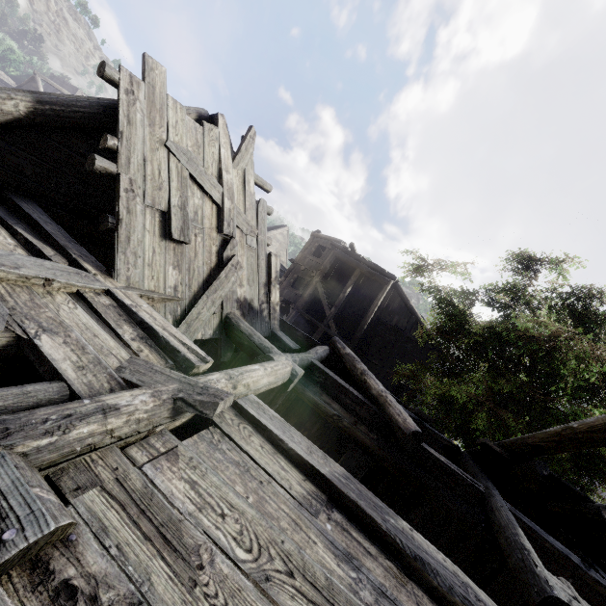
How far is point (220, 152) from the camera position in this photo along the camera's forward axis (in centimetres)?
613

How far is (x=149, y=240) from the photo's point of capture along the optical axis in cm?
460

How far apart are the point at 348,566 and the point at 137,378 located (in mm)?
2142

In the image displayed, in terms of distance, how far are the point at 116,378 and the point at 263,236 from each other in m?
5.24

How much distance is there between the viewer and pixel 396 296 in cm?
2300

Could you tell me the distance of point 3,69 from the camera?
42.3m

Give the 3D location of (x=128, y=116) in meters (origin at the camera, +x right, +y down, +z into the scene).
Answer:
(-2.54, -2.73, 4.49)

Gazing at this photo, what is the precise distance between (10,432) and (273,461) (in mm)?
1860

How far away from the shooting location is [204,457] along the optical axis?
224 cm

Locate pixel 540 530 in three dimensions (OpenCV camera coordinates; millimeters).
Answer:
(4429, 4229, 5755)

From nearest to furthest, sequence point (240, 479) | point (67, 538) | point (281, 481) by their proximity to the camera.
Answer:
point (67, 538) < point (240, 479) < point (281, 481)

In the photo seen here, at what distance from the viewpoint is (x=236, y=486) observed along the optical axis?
2.18 m

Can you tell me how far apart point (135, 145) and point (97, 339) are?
3.17 meters

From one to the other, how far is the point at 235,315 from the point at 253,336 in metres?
0.61

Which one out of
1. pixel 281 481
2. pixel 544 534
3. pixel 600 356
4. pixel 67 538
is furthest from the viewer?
pixel 600 356

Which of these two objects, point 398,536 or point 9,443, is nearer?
point 9,443

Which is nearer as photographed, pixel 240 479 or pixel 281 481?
pixel 240 479

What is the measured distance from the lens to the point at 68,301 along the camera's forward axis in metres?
3.22

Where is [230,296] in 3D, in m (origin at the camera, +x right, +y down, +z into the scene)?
(-1.40, -0.13, 5.98)

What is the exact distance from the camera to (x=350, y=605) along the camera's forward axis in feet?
5.85

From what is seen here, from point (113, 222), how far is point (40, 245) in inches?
33.5

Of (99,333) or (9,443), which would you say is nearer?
(9,443)

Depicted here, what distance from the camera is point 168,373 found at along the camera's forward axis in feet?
9.15
